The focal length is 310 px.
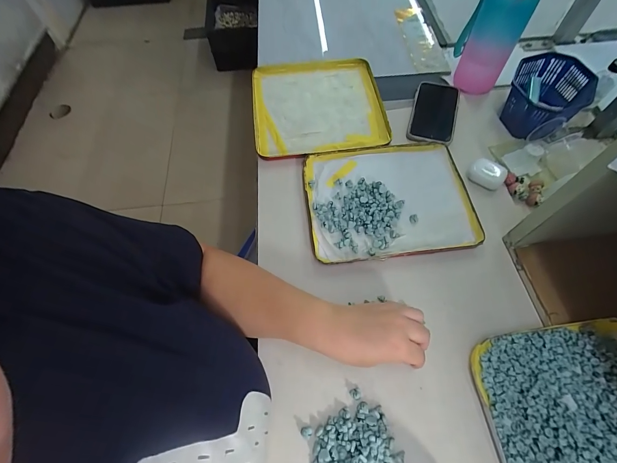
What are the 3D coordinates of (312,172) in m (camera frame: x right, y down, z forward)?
(0.007, -0.098, 0.514)

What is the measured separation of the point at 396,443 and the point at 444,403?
7.2 cm

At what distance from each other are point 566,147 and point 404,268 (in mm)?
339

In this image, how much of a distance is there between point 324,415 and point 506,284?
0.293 meters

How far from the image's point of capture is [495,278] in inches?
16.72

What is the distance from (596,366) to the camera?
34.9 cm

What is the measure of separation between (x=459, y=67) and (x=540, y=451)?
645 millimetres

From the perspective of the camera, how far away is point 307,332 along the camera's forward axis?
0.336 meters

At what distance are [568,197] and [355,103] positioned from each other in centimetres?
39.5

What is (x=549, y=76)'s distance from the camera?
581mm

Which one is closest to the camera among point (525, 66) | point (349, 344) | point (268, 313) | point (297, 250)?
point (349, 344)

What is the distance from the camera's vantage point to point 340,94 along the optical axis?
612mm

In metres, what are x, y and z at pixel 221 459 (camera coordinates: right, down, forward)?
(-0.068, 0.180, 0.243)

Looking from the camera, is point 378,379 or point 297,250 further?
point 297,250

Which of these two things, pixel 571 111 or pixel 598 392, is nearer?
pixel 598 392

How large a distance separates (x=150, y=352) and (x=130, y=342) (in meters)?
0.016

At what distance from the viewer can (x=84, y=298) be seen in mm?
206

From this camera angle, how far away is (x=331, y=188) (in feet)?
1.661

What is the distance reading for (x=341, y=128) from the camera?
576 millimetres

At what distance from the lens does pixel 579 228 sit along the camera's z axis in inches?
16.26

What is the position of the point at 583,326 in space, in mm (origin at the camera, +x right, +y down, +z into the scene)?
(331, 115, 372)

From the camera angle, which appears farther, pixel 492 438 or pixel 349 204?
pixel 349 204

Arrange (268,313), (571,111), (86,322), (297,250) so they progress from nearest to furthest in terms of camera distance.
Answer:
(86,322) < (268,313) < (297,250) < (571,111)
